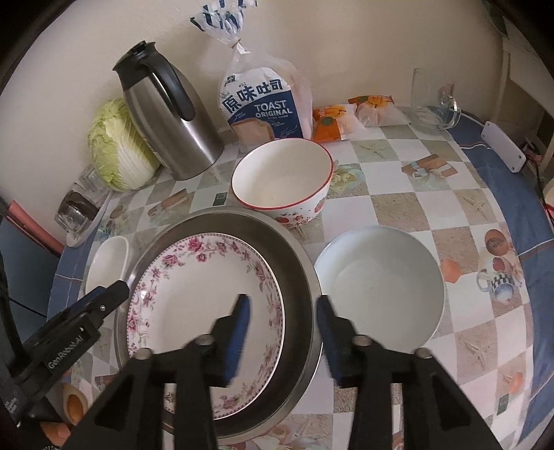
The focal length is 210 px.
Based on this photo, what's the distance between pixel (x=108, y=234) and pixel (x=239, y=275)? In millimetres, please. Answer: approx. 384 mm
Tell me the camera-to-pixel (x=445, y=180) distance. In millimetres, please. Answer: approx. 234 mm
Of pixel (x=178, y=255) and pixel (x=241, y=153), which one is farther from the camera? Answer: pixel (x=241, y=153)
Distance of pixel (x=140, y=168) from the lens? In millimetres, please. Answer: approx. 345 mm
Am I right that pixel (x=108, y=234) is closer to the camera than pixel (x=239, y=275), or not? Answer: no
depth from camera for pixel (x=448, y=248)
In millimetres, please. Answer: approx. 193 mm
